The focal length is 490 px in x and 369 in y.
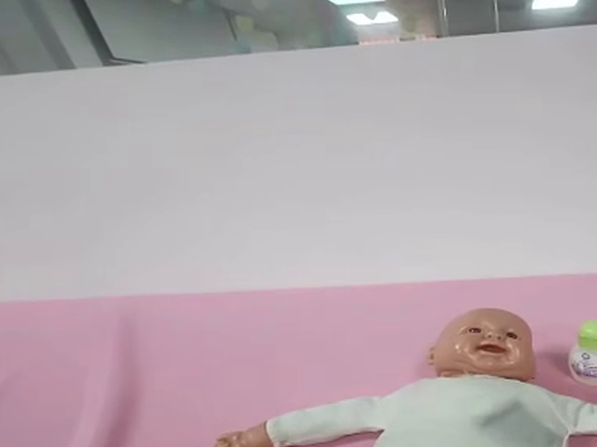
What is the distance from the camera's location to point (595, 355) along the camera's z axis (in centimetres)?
42.1

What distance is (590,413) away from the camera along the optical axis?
350 mm

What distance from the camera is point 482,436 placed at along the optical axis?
0.329 meters

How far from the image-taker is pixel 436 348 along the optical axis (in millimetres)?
477

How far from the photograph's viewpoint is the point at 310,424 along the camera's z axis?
0.463m

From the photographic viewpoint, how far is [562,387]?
18.05 inches

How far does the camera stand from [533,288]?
2.526 feet

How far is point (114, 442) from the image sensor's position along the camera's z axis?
0.574m
